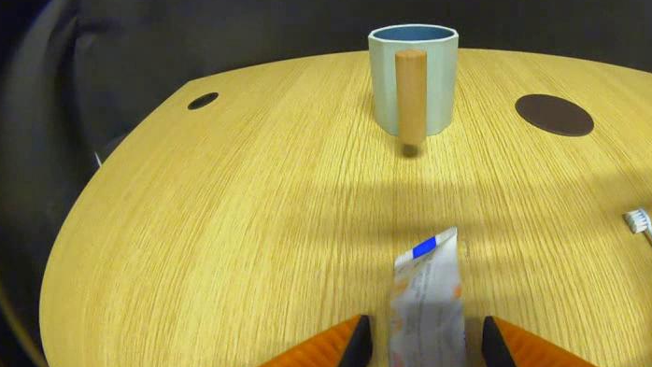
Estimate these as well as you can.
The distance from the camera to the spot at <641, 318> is 93 mm.
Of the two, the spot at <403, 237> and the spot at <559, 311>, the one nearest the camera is the spot at <559, 311>.
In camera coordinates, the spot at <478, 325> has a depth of 140 mm.
